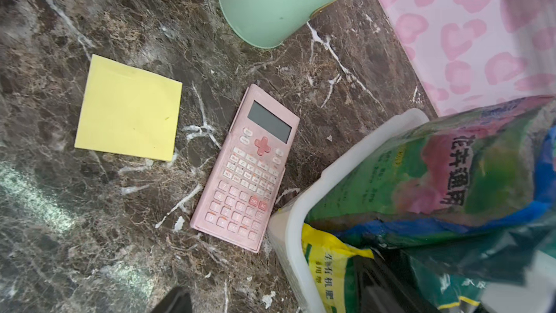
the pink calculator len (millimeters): 158
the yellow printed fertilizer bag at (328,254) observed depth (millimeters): 214
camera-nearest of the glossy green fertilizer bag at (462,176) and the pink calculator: glossy green fertilizer bag
